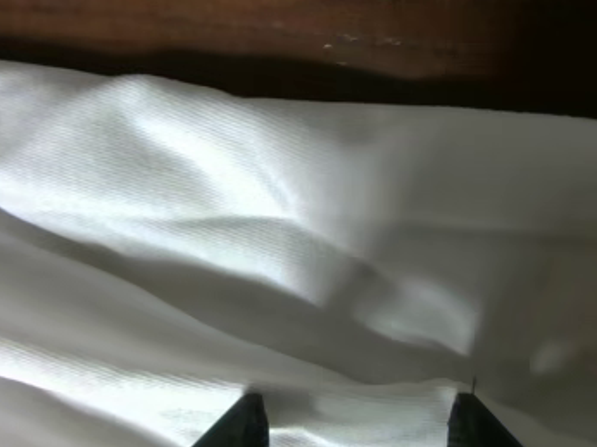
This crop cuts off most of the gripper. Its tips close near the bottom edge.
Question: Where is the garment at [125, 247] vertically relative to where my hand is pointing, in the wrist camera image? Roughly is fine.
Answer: Up 23 mm

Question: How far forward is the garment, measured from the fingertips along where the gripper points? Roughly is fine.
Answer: About 26 mm

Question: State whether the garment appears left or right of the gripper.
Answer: Left

